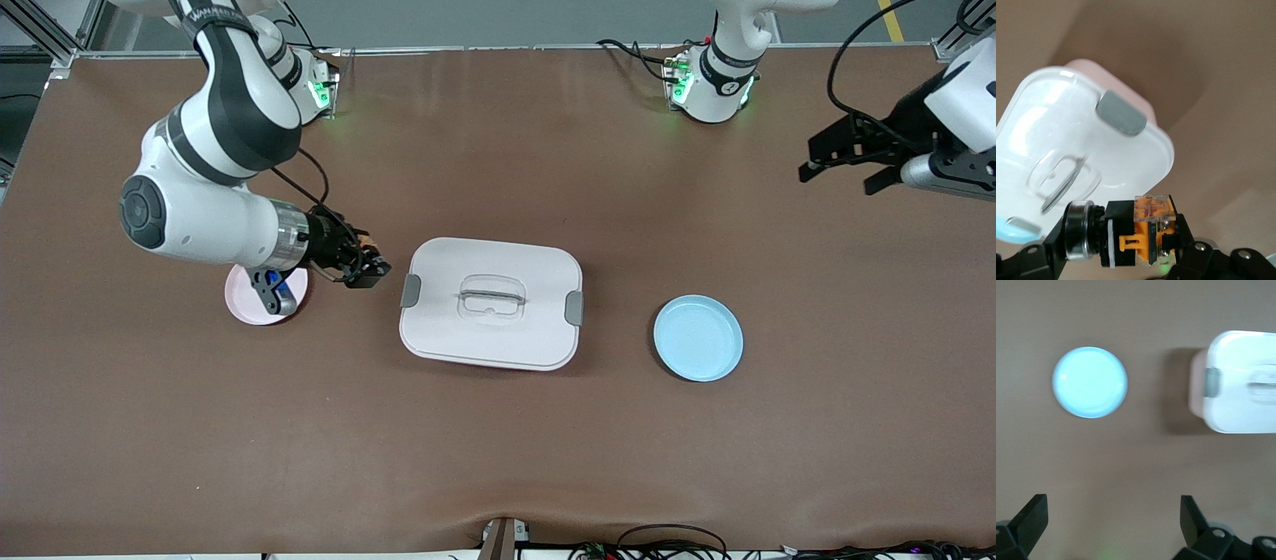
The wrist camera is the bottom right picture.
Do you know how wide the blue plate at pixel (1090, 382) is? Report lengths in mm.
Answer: 197 millimetres
